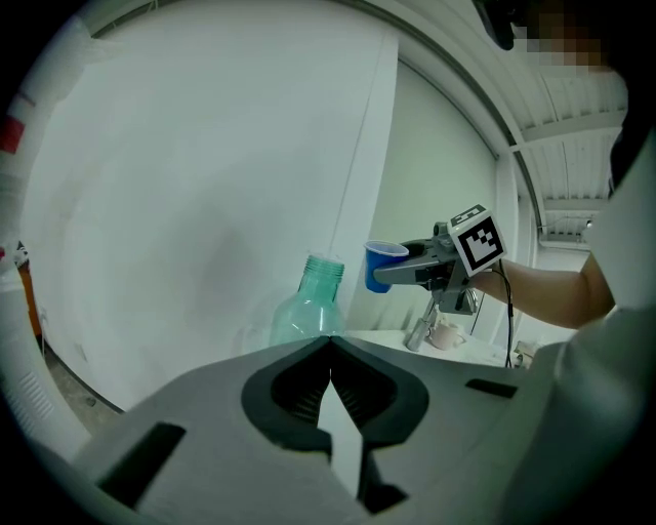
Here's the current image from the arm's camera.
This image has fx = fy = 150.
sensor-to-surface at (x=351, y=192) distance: 14.5 inches
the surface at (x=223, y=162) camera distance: 11.0 inches
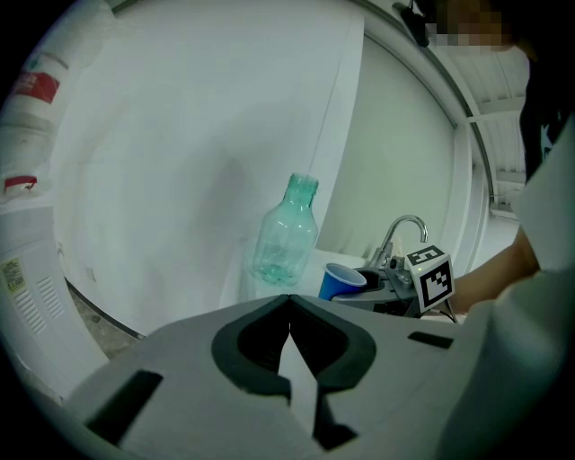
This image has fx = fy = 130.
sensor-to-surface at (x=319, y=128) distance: 14.5 inches
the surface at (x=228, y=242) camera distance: 15.7 inches
